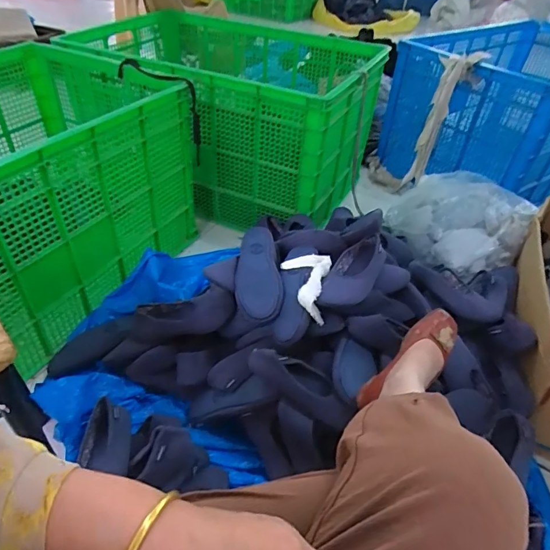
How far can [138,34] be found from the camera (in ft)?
6.21

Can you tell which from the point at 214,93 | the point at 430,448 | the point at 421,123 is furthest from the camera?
the point at 421,123

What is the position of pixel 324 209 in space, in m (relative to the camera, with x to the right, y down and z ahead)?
(0.180, -0.238, 1.542)

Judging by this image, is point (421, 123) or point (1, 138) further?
point (421, 123)

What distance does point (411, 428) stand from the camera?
0.39m

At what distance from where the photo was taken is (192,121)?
49.91 inches

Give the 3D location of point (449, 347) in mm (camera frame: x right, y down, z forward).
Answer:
(322, 134, 792)

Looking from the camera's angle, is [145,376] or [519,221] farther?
[519,221]

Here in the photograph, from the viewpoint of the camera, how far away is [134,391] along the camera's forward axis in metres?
1.01

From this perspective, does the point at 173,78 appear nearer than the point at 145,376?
No

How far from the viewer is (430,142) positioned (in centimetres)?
169.9

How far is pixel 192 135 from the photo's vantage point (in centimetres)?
130.2

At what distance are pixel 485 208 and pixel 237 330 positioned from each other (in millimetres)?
927

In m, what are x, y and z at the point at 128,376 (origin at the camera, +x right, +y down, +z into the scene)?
(-0.357, 0.248, 1.011)

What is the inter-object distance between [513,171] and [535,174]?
0.471 ft

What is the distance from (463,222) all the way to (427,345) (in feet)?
2.51

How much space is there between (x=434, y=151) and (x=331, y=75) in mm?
549

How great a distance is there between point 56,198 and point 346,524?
89.2 centimetres

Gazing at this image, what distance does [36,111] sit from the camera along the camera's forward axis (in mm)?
1470

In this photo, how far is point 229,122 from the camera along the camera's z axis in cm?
134.0

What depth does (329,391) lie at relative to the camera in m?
0.84

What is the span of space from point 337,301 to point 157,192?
26.83 inches

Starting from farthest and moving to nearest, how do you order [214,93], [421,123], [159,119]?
[421,123], [214,93], [159,119]
